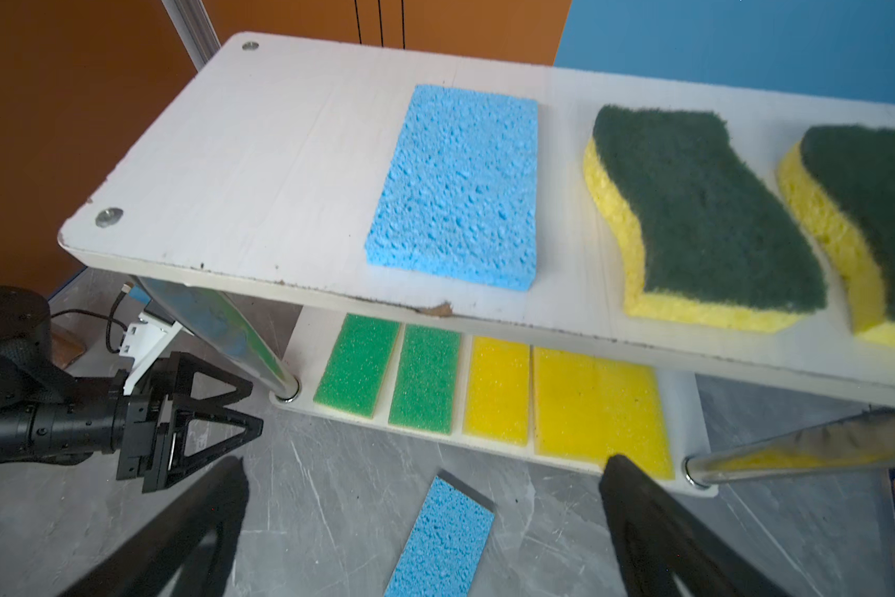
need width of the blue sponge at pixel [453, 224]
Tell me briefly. Probably around 2.9 inches.
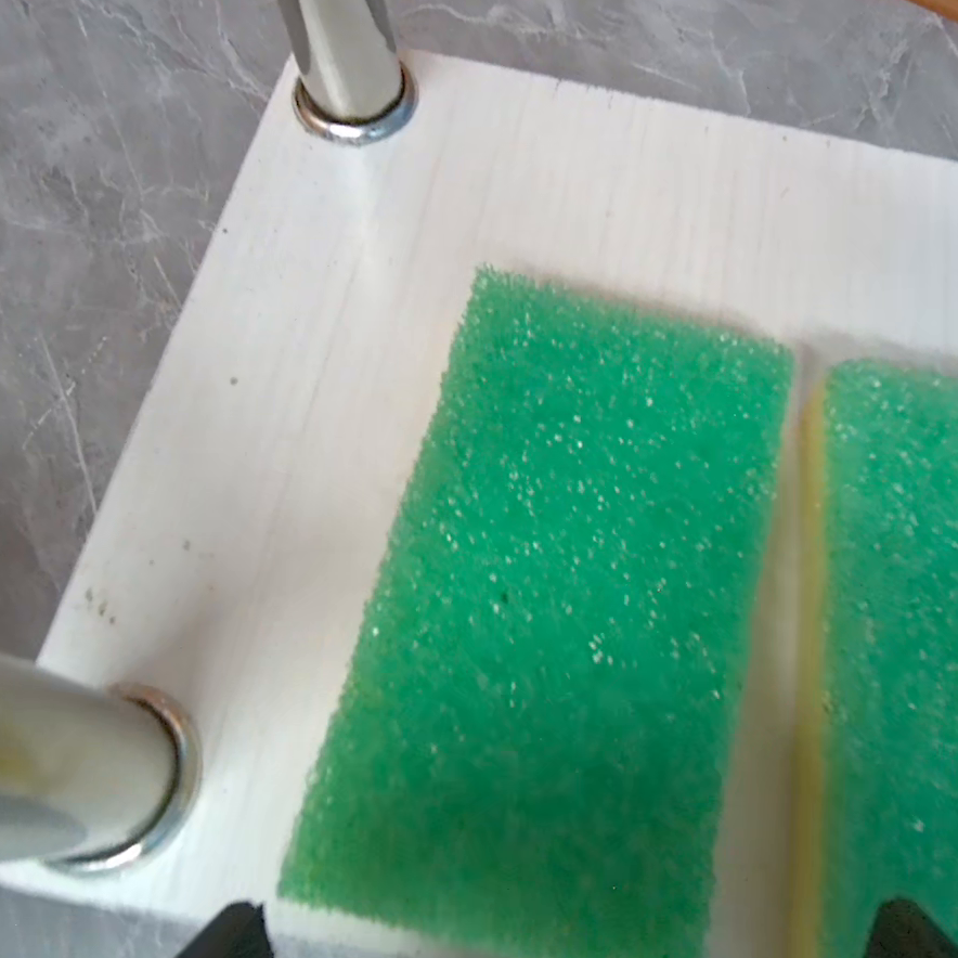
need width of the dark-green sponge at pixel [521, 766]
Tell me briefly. Probably around 2.6 inches.
